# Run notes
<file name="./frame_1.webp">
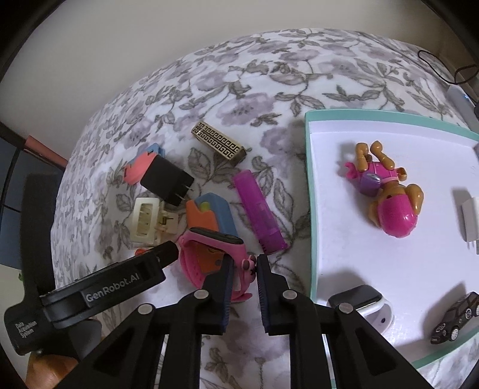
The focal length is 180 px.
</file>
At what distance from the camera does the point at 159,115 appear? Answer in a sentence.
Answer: The range from the camera to the point at 159,115 is 27.3 cm.
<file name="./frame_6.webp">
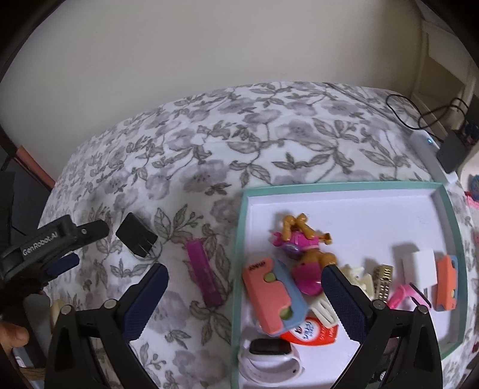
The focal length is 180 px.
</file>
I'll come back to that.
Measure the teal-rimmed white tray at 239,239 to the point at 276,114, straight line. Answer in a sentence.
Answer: The 3D distance between the teal-rimmed white tray at 239,239 and the point at 276,114 comes to 24.6 cm.
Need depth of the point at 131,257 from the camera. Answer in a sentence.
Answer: The estimated depth of the point at 131,257 from the camera is 23.0 cm.
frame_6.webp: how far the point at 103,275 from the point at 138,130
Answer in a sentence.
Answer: distance from the point at 103,275 to the point at 138,130 is roughly 37.2 cm
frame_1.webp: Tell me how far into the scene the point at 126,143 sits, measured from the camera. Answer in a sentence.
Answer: Along the camera's viewing axis, the point at 126,143 is 27.8 cm out.
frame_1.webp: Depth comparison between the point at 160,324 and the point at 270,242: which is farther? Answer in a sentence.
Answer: Between the point at 270,242 and the point at 160,324, the one that lies farther from the camera is the point at 270,242.
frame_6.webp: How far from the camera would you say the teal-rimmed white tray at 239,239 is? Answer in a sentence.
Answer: Along the camera's viewing axis, the teal-rimmed white tray at 239,239 is 18.1 cm out.
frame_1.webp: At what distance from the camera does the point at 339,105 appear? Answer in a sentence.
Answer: As far as I can tell, the point at 339,105 is 16.8 cm from the camera.
